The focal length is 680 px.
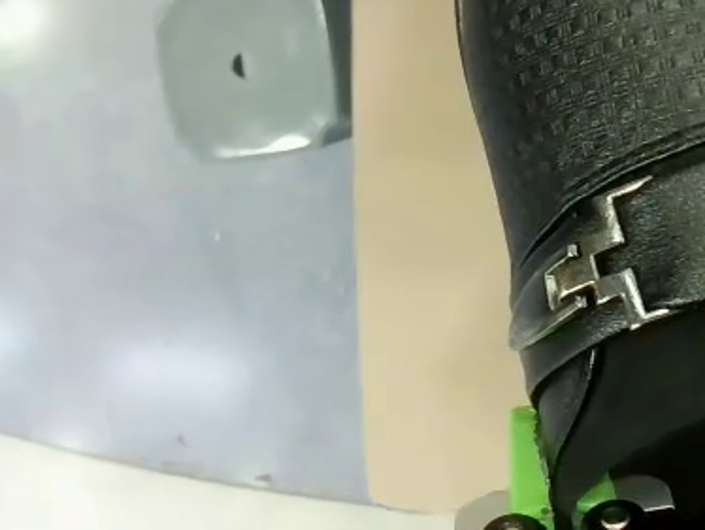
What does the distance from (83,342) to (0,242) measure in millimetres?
355

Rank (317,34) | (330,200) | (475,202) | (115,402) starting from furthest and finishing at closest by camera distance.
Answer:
(115,402)
(330,200)
(317,34)
(475,202)

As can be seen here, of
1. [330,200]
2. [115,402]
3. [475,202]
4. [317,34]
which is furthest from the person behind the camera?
[115,402]

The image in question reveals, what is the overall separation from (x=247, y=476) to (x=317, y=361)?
448 mm

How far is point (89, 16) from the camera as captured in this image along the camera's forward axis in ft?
4.513

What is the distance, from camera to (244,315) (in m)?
1.567

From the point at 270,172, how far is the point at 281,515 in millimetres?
942

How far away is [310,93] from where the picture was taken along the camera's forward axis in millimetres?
918

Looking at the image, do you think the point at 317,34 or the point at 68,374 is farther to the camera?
the point at 68,374

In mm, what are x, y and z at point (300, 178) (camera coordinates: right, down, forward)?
(-110, -179, 1398)

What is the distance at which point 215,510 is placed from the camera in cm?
181.6

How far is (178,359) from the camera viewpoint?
166.9 cm

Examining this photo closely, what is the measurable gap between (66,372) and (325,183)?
0.972 metres

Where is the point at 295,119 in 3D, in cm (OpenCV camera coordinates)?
(-8.3, -20.2, 93.8)

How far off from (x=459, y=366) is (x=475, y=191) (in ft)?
0.396

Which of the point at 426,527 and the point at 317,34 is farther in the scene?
the point at 426,527

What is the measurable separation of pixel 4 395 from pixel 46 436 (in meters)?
0.183

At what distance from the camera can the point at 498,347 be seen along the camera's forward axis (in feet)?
1.407

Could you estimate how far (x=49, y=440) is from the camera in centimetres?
193.3

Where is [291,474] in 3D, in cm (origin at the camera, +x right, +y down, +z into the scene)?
(-17.1, 54.3, 172.3)

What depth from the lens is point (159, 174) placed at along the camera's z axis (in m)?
1.483

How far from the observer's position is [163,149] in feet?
4.775

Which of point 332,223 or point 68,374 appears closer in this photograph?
point 332,223
